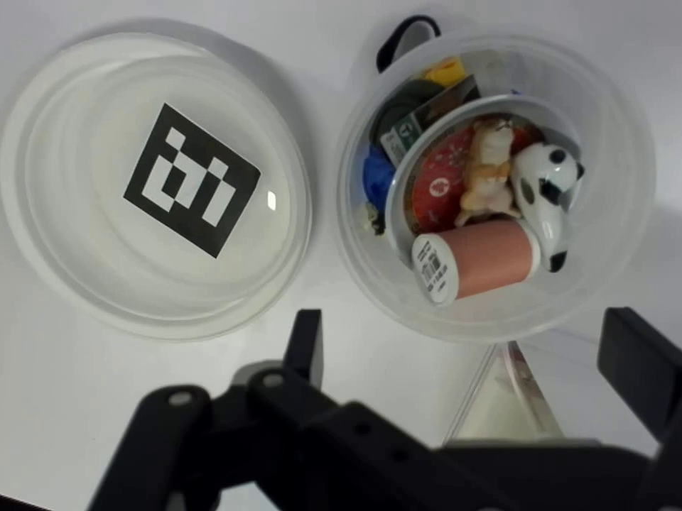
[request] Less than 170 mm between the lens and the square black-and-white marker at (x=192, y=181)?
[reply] no
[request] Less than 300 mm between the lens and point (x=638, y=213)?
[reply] yes
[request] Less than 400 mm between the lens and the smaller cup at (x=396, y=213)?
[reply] yes
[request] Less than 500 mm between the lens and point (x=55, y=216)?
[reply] yes
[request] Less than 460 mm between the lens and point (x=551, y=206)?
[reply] yes
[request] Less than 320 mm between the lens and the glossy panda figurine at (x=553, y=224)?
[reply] yes
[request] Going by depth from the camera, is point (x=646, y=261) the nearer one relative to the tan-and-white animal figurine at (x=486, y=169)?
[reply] no
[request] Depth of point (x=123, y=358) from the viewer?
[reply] 305 mm
